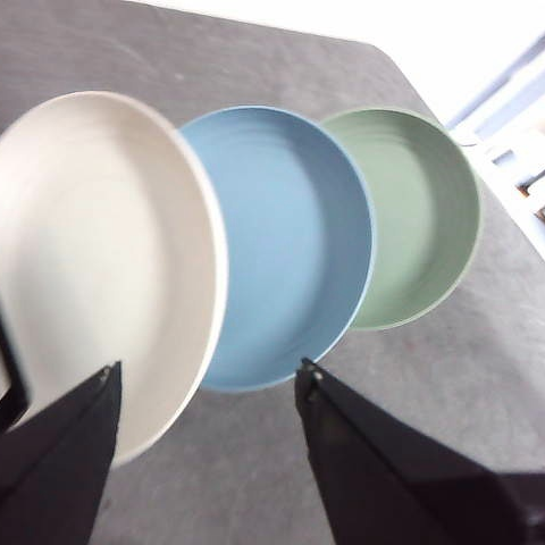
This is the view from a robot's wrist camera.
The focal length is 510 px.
Measured left/right from the fingertips, the blue plate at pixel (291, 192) sits 2.3 inches right.
Along the gripper's pointing direction, the blue plate lies ahead of the fingertips by 10.1 inches.
